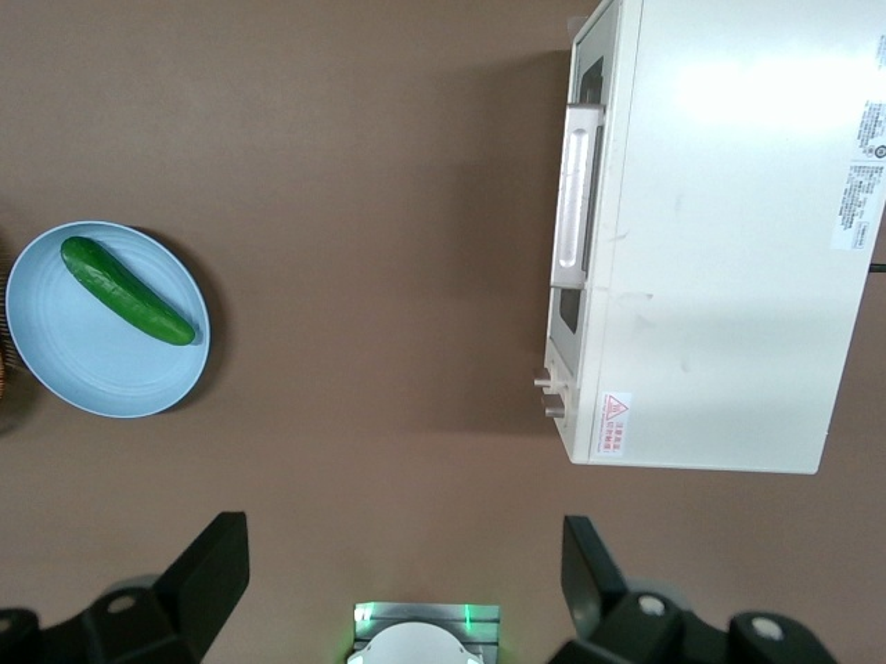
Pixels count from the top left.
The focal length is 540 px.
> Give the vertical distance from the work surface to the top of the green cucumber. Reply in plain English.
It reaches 0.038 m.
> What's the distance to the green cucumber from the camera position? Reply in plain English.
It's roughly 0.562 m from the lens.
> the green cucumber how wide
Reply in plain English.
I'd estimate 0.042 m.
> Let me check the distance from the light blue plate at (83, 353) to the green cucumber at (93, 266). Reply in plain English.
~0.121 m
